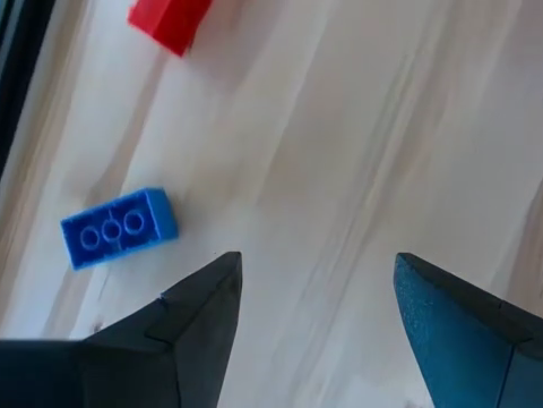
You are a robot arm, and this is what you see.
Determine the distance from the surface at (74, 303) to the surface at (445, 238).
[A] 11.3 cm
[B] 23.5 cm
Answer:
B
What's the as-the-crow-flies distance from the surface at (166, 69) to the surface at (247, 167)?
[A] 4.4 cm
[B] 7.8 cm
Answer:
B
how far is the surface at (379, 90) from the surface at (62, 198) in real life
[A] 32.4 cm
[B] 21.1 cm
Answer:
B
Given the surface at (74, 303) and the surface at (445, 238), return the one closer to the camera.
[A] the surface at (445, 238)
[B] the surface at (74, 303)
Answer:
A
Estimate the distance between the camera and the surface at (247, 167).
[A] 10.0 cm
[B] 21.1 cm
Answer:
B
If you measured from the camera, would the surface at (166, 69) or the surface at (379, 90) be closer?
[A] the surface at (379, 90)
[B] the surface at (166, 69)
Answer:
A
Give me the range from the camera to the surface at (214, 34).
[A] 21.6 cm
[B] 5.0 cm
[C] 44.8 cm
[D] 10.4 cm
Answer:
A
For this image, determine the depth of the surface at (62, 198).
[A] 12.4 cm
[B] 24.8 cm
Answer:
B
